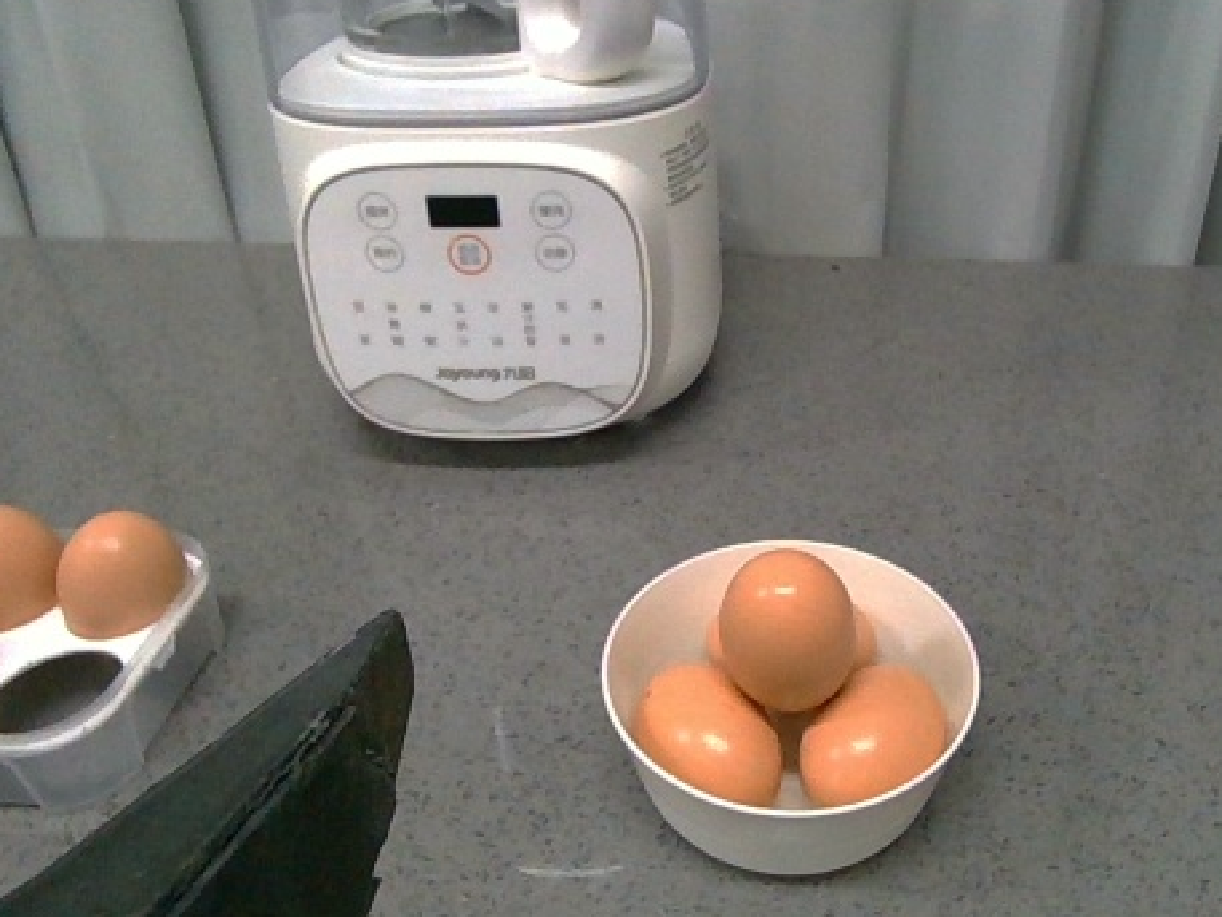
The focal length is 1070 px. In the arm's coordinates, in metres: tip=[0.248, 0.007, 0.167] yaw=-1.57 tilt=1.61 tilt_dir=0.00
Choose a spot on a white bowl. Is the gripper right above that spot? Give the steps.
White bowl: at (792, 830)
Spot straight below the gripper: below the image
Offset right in the image: about 0.003 m
Offset up in the image: about 0.132 m
Image right, in the arm's axes = (cos(yaw), sin(yaw)) = (cos(-1.57), sin(-1.57)) = (0.001, -1.000)
Image up, in the arm's axes = (-sin(yaw), cos(yaw)) = (1.000, 0.001)
Move = offset right * image right + offset up * image up = 0.003 * (0.001, -1.000) + 0.132 * (1.000, 0.001) = (0.132, -0.003) m
New position = tip + move = (0.248, 0.007) + (0.132, -0.003) = (0.380, 0.004) m
Distance to move = sqrt(0.132^2 + (-0.003)^2) = 0.132 m
Lined up (within 0.02 m)? 0.132 >= 0.02, so no
